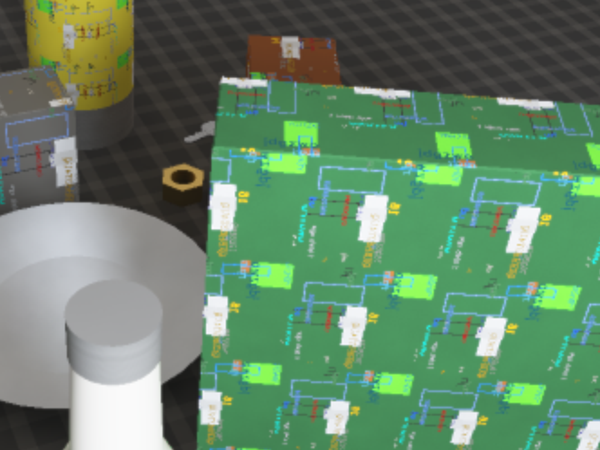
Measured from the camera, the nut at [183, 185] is 85.2 cm away.
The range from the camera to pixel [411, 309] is 46.1 cm.
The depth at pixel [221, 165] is 41.4 cm.
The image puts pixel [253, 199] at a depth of 42.4 cm.
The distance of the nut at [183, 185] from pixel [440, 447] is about 39.6 cm.
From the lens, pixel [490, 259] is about 44.3 cm away.
